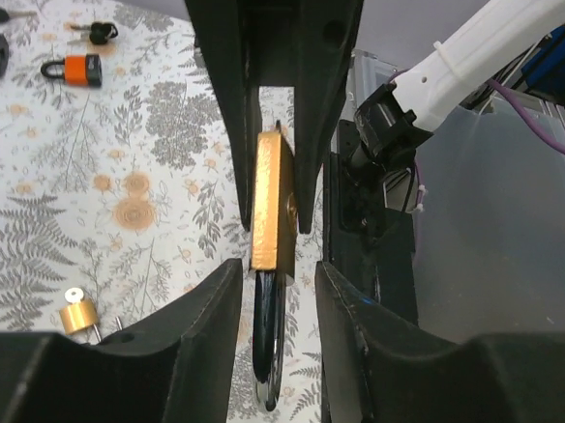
<question>Would the point at (212,339) be farther from the viewpoint than the point at (542,69)? Return a boolean.</question>
<answer>False</answer>
<question>Assess if the point at (411,124) is at a larger distance from the camera than the point at (447,28). Return a boolean.</question>
<answer>False</answer>
<question>Which sits further from the lens, the point at (90,44) or the point at (475,6)?</question>
<answer>The point at (475,6).</answer>
<question>the depth at the point at (12,285)?</question>
<answer>36.8 cm.</answer>
